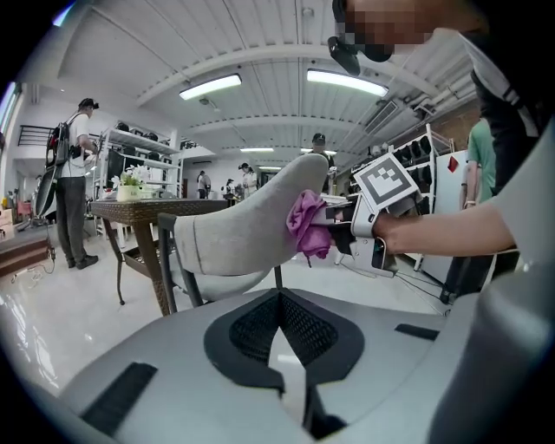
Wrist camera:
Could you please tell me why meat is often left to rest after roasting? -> Resting lets the juices settle back through the meat, so less is lost when it is carved.
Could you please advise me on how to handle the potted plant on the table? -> Hold it by its container and keep it upright, so the leaves and flowers aren't crushed.
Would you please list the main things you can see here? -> Chair, cloth, table, plant, shelves, people, ceiling lights
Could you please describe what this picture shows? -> In a bright indoor space with several people, someone uses a hand-held gripper with a square black-and-white marker to hold a purple cloth against a light-coloured chair.
the depth at the cloth seen at <308, 226> (millimetres)? -> 260 millimeters
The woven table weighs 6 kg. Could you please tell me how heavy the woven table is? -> 6 kg
